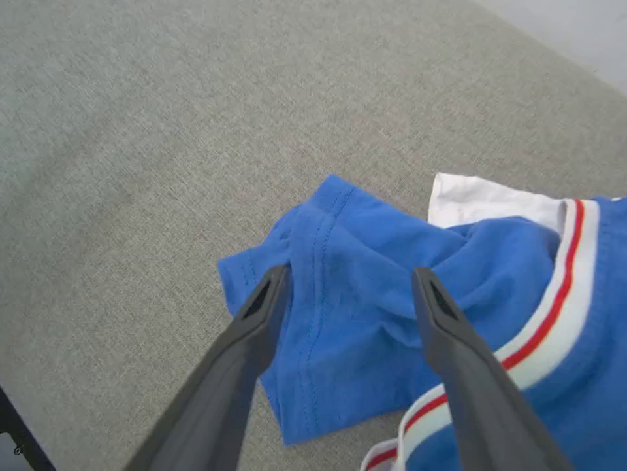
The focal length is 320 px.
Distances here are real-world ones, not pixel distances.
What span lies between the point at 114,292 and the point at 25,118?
0.159 meters

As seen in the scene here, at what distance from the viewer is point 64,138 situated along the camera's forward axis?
23.9 cm

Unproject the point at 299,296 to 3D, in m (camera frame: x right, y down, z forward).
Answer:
(-0.007, 0.029, 0.153)

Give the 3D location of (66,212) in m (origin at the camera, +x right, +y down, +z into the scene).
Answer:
(-0.160, -0.015, 0.224)

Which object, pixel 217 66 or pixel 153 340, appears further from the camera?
pixel 217 66

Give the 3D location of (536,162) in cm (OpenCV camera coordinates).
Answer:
(15.5, -5.1, 20.8)

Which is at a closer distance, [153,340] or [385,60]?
[153,340]

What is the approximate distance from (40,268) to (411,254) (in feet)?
0.760

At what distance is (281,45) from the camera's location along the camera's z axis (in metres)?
0.251

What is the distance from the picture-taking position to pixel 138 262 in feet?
0.676

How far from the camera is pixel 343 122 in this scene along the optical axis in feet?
0.726

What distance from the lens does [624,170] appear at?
0.207 metres

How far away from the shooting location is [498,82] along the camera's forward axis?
23.7cm

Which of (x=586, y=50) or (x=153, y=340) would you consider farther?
(x=586, y=50)

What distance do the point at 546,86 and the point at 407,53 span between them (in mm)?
116

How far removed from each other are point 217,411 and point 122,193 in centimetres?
19.5

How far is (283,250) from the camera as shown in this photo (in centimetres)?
16.7

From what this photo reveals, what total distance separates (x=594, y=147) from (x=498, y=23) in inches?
5.74

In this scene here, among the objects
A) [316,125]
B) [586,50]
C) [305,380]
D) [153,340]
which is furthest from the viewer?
[586,50]

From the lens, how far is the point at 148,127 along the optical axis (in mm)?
230

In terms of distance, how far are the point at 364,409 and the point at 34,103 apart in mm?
310

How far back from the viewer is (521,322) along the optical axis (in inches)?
4.47

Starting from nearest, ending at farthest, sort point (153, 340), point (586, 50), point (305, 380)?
1. point (305, 380)
2. point (153, 340)
3. point (586, 50)
